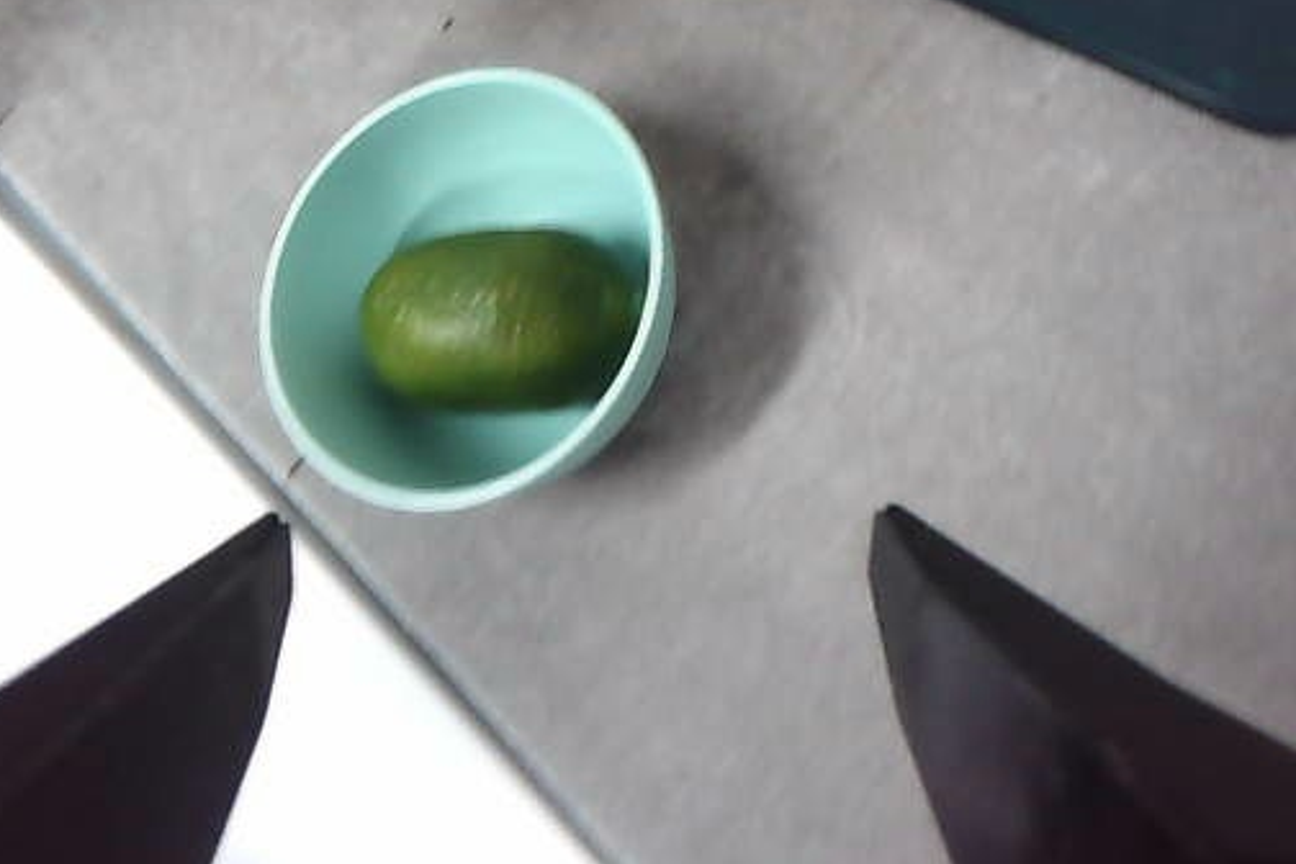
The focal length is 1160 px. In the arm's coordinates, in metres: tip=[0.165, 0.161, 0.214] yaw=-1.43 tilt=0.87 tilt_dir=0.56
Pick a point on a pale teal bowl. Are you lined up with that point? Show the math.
Pale teal bowl: at (482, 150)
Where the gripper would land if lowered straight down: (912, 671)
Offset right in the picture ≈ -0.105 m
Offset up in the picture ≈ 0.148 m
Picture right, in the arm's axes = (cos(yaw), sin(yaw)) = (cos(-1.43), sin(-1.43)) = (0.140, -0.990)
Picture up, in the arm's axes = (-sin(yaw), cos(yaw)) = (0.990, 0.140)
Move = offset right * picture right + offset up * picture up = -0.105 * (0.140, -0.990) + 0.148 * (0.990, 0.140) = (0.132, 0.125) m
New position = tip + move = (0.165, 0.161) + (0.132, 0.125) = (0.297, 0.286) m
Length of the move = sqrt(0.132^2 + 0.125^2) = 0.182 m
Lined up (within 0.02 m)? 0.182 >= 0.02, so no
